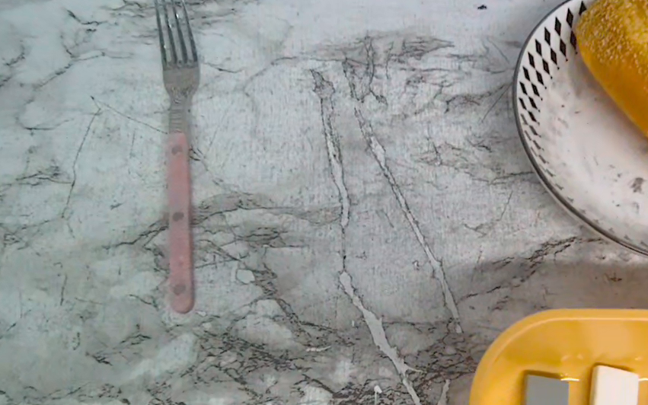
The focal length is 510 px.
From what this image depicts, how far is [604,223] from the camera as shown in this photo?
0.954ft

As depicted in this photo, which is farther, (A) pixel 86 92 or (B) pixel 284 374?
(A) pixel 86 92

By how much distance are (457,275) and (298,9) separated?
23.1cm

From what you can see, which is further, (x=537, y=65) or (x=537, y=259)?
(x=537, y=65)

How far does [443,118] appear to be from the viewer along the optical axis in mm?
363

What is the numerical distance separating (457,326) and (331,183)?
0.400 feet

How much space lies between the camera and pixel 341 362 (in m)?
0.289

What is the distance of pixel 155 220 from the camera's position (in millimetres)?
351

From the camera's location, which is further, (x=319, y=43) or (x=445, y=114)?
(x=319, y=43)

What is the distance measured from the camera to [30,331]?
0.324 meters

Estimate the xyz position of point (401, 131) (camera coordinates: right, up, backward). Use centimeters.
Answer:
(5.6, 4.4, -36.2)

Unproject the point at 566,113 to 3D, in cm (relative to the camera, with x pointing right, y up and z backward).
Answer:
(16.8, 5.7, -34.4)

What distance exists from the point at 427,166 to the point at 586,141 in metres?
0.109

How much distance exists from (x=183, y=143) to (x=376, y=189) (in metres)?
0.130

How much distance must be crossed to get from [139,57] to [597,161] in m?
0.327

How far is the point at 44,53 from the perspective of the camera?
1.403ft

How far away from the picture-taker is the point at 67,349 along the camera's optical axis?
0.316m

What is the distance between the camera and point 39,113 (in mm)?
402

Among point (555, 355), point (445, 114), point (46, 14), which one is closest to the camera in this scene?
point (555, 355)

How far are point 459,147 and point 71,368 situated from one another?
0.270m

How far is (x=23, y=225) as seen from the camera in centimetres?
36.0

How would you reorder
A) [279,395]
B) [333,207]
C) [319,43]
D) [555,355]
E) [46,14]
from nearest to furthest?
[555,355] → [279,395] → [333,207] → [319,43] → [46,14]

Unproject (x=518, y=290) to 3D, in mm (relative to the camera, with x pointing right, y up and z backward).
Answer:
(121, -50, -296)
